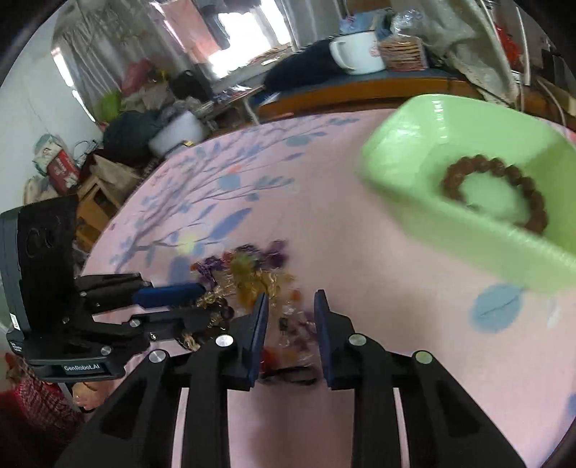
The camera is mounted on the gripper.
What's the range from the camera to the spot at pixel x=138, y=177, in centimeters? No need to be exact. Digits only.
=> 134
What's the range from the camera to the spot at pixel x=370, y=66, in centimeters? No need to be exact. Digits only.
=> 28
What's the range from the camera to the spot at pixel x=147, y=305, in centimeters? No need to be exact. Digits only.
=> 14
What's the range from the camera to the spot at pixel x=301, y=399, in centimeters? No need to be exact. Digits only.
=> 10
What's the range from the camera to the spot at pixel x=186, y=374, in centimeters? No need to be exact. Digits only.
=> 6
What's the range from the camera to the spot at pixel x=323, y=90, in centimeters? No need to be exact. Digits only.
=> 32
